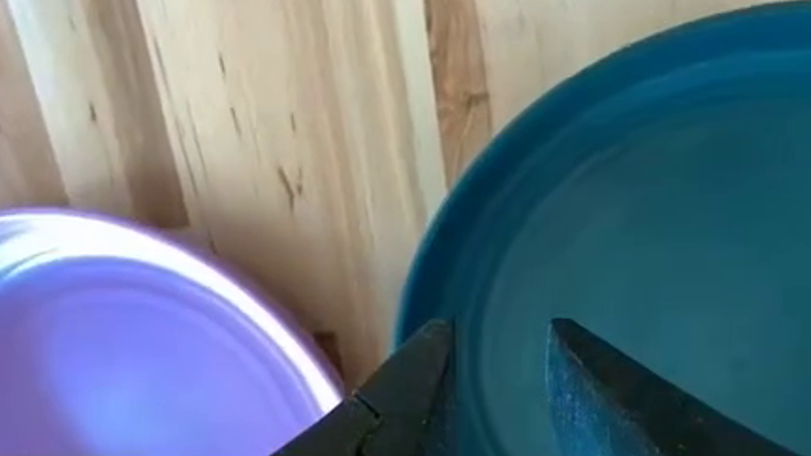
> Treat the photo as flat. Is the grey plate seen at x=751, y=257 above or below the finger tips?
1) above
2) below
1
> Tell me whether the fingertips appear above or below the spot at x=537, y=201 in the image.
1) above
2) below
2
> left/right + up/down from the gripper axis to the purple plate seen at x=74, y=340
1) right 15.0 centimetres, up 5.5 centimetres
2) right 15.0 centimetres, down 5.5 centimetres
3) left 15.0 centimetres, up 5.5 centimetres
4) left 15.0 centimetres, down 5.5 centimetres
4
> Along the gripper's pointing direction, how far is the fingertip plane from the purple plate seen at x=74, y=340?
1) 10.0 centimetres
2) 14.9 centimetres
1
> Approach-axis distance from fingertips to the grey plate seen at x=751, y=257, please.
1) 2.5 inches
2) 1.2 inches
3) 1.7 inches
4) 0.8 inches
1
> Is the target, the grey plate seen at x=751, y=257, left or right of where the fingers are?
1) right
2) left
1
